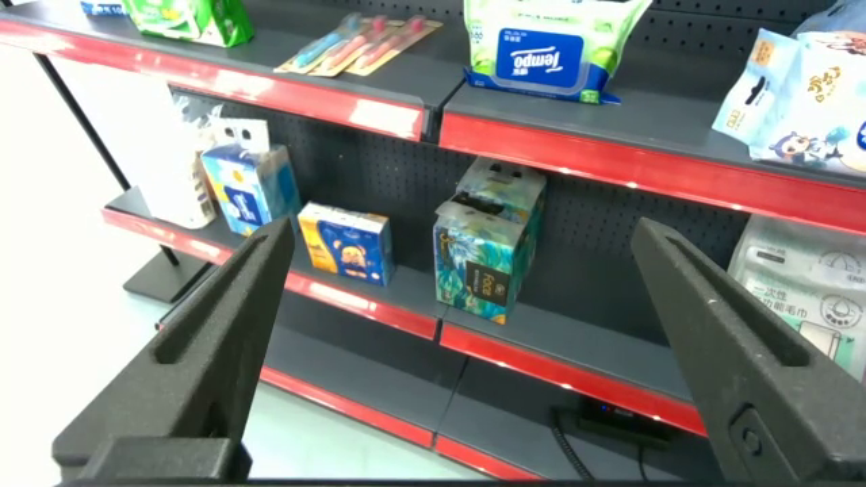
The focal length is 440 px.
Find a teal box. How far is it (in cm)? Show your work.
Pixel: (251, 176)
Edge pixels: (219, 199), (293, 179)
Apparent size = √((293 - 219)² + (199 - 179)²) = 77 px
True size ≈ 14.3 cm
Distance = focal length · true size / apparent size = 440 · 14.3 / 77 = 81.7 cm
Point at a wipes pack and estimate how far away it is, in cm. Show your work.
Pixel: (545, 42)
Edge pixels: (471, 52), (621, 52)
Apparent size = 621 - 471 = 150 px
True size ≈ 16.4 cm
Distance = focal length · true size / apparent size = 440 · 16.4 / 150 = 48.1 cm
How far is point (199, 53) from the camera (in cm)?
60.1
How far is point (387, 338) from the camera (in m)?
1.116
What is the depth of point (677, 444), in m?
0.954
